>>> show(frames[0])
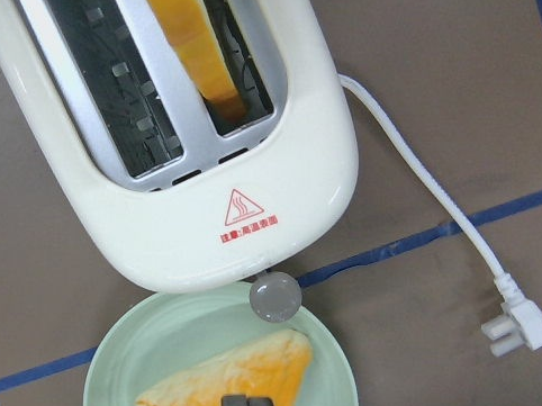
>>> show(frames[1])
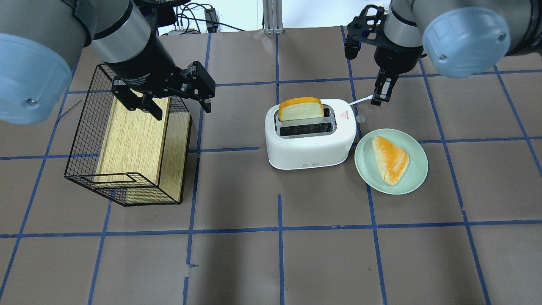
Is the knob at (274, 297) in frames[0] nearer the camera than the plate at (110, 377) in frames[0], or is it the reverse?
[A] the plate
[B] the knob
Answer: B
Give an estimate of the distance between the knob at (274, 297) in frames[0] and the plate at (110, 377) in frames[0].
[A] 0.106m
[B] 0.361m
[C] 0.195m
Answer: C
